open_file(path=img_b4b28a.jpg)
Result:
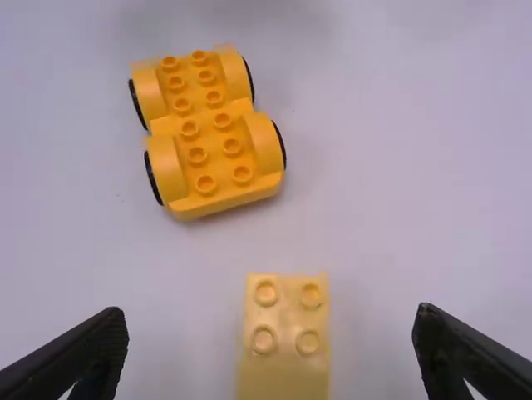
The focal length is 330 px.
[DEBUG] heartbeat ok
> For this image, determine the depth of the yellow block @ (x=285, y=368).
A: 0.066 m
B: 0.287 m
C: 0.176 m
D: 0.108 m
D: 0.108 m
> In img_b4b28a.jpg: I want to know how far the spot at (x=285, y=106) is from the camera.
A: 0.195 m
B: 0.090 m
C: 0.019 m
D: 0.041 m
A: 0.195 m
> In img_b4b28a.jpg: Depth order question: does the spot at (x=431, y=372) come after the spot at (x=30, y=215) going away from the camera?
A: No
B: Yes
A: No
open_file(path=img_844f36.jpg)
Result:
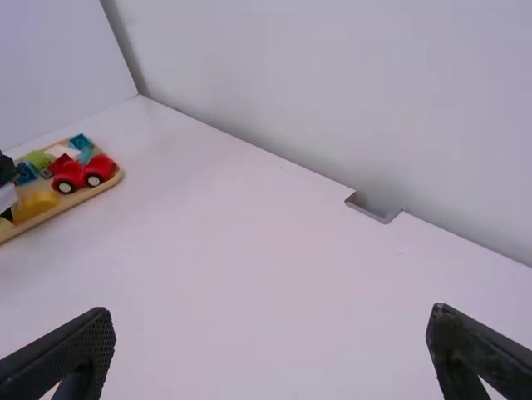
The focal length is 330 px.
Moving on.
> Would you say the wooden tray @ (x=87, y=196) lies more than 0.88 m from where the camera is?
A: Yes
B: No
B: No
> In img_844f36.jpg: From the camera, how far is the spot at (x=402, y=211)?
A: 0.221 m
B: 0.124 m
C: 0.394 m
C: 0.394 m
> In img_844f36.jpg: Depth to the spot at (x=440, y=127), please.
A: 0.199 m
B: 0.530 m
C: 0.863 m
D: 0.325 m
D: 0.325 m
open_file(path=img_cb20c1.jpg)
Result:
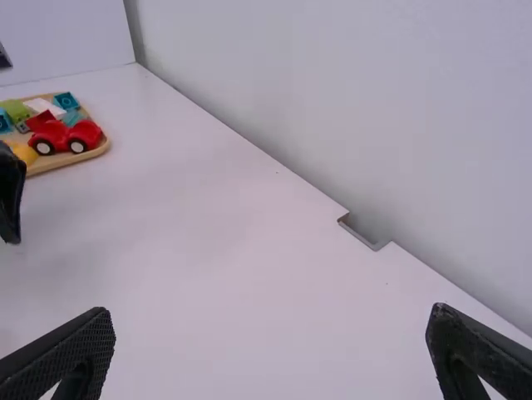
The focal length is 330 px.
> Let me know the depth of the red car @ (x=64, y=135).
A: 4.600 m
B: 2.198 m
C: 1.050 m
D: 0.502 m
D: 0.502 m
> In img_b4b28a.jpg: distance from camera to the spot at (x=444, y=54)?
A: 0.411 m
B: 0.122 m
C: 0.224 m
C: 0.224 m
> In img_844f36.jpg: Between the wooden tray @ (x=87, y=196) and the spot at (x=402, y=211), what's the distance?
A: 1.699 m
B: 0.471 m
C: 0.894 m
B: 0.471 m
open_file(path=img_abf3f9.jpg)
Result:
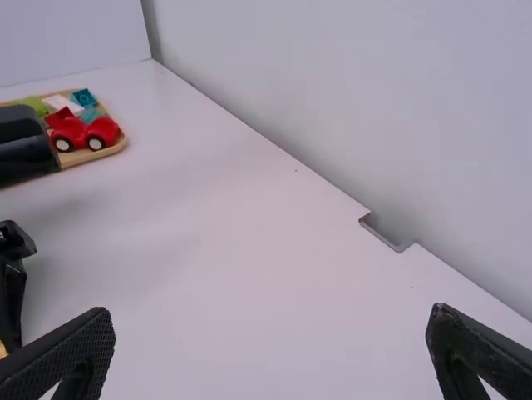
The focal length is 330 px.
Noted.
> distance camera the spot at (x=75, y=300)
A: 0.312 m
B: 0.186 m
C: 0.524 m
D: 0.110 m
A: 0.312 m
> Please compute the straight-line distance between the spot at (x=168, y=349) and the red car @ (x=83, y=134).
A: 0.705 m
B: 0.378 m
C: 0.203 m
B: 0.378 m
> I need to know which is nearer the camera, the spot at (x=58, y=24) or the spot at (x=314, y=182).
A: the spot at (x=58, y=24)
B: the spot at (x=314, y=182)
B: the spot at (x=314, y=182)
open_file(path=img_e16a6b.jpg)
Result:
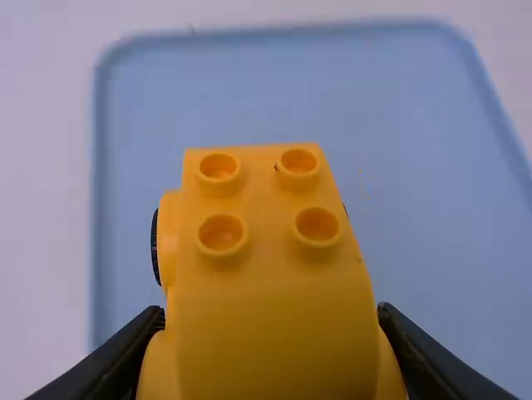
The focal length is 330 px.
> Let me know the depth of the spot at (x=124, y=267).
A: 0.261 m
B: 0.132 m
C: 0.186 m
C: 0.186 m
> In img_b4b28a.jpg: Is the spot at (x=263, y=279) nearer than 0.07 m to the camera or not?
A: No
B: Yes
A: No
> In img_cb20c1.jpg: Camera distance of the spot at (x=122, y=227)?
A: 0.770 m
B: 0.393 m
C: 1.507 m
B: 0.393 m
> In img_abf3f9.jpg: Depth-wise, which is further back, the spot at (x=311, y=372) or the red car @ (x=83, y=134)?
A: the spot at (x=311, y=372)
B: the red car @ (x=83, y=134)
B: the red car @ (x=83, y=134)
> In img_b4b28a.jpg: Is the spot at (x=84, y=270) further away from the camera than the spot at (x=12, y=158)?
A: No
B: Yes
A: No
